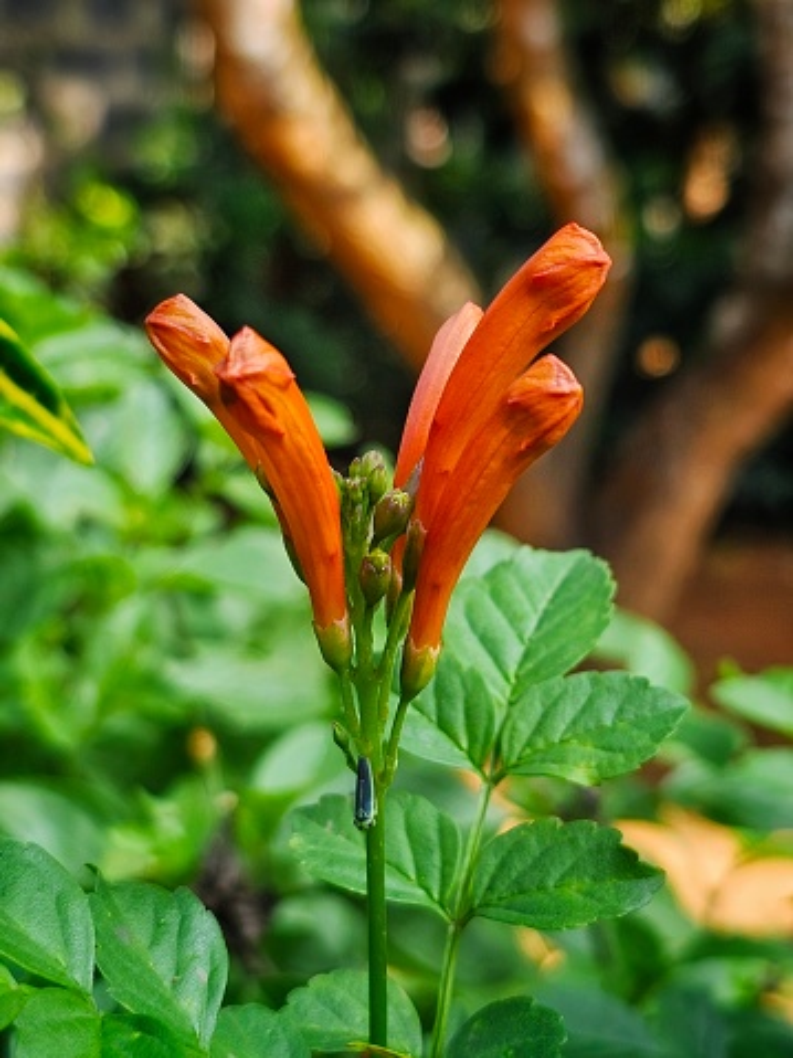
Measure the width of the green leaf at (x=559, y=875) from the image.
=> Approximately 0.010 m.
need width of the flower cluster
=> Approximately 0.038 m.
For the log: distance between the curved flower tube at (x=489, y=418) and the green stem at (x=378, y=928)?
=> Approximately 0.047 m.
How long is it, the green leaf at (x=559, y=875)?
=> Approximately 0.018 m.
